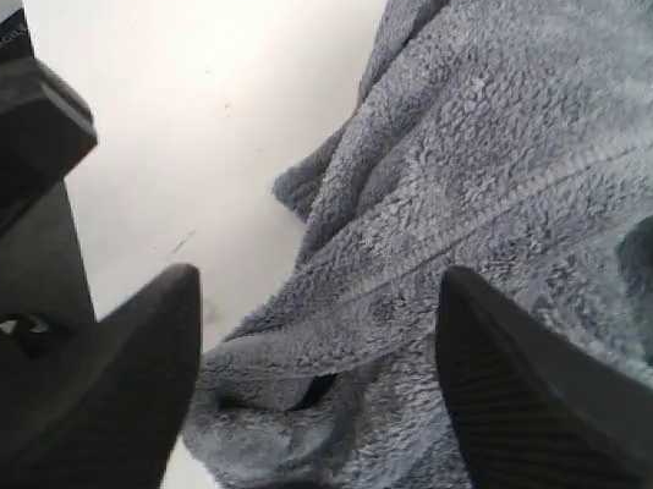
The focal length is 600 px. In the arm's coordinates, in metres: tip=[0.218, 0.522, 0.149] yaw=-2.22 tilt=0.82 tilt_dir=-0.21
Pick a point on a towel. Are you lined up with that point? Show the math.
Towel: pixel (521, 146)
Where the gripper would land if it went straight down: (408, 361)
Gap right in the image ≈ 0.039 m
Gap up in the image ≈ 0.059 m
Image right, in the arm's axes = (cos(yaw), sin(yaw)) = (cos(-2.22), sin(-2.22)) = (-0.605, -0.797)
Image up, in the arm's axes = (-sin(yaw), cos(yaw)) = (0.797, -0.605)
Move = gap right × image right + gap up × image up = 0.039 × (-0.605, -0.797) + 0.059 × (0.797, -0.605) = (0.023, -0.067) m
New position = tip + move = (0.218, 0.522) + (0.023, -0.067) = (0.241, 0.455) m
Distance to move = √(0.023² + (-0.067)²) = 0.071 m
Lined up (within 0.02 m)? 0.071 ≥ 0.02, so no
